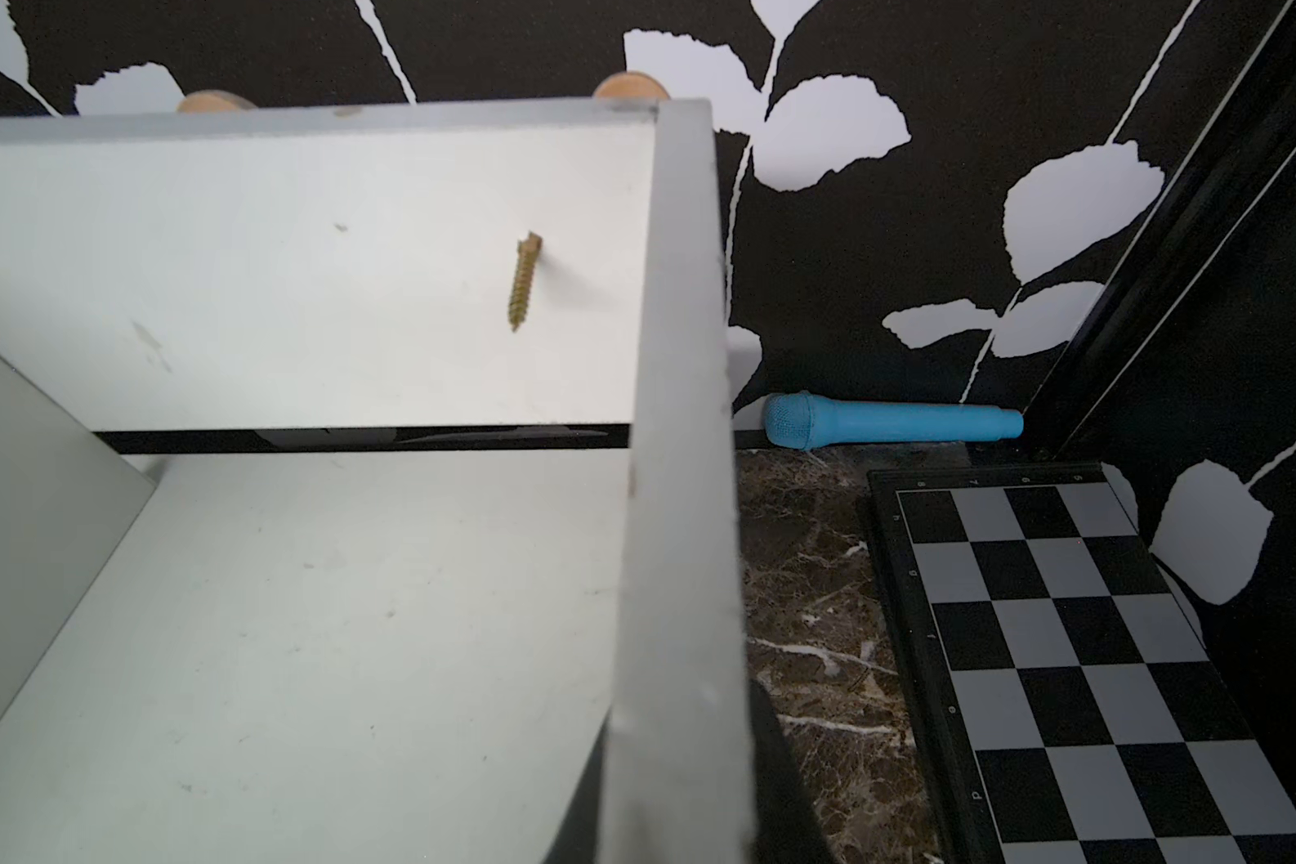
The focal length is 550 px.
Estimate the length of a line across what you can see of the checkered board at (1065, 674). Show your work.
True size ~ 18.6 cm
Edges: (912, 711), (1199, 642)
Apparent size = sqrt((1199 - 912)**2 + (711 - 642)**2) = 295 px
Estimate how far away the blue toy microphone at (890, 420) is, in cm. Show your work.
True size ~ 23.7 cm
Edges: (763, 420), (1022, 420)
Apparent size = 1022 - 763 = 259 px
Depth = focal length * true size / apparent size = 550 * 23.7 / 259 = 50.3 cm
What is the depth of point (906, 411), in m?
0.487
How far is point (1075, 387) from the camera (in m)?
0.461
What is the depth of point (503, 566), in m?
0.171
